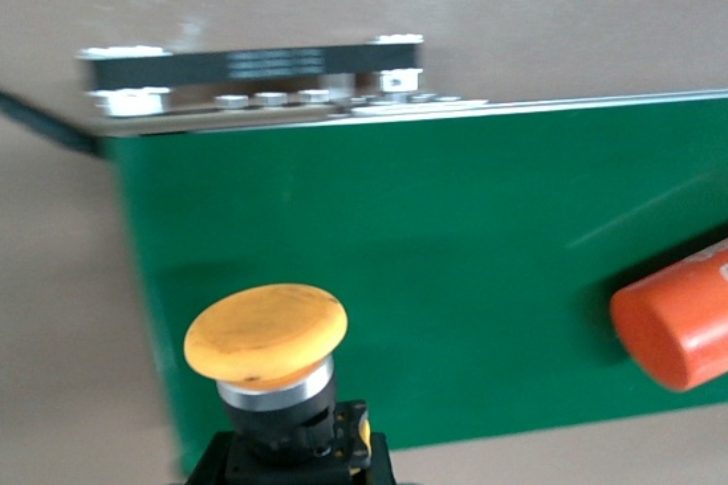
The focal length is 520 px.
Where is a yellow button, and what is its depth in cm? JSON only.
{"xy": [261, 339], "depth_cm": 12.1}
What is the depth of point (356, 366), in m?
0.21
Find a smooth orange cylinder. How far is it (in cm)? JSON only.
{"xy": [682, 320], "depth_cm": 19.1}
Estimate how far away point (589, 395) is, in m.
0.23
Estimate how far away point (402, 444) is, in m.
0.23
